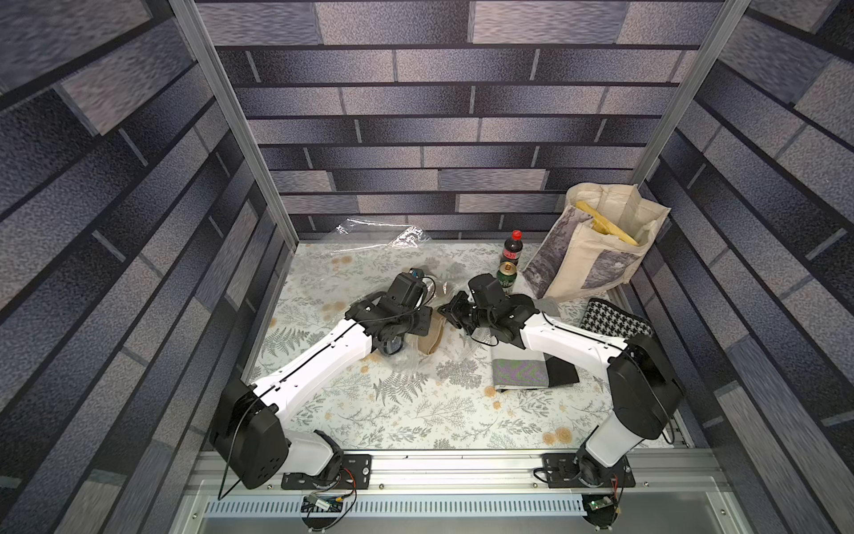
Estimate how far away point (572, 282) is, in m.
0.978
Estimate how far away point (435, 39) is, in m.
0.774
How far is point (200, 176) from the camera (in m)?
0.773
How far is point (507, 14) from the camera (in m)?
0.742
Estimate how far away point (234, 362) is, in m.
0.919
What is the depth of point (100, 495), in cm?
54.3
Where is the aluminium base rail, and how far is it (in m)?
(682, 494), 0.763 m
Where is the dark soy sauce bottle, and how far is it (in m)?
(512, 250), 1.077 m
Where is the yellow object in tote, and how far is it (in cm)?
(598, 222), 93.3 cm
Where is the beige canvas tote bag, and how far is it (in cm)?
(605, 230), 92.0 cm
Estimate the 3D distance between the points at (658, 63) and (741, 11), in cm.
15.7
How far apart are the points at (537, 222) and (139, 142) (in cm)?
113.0
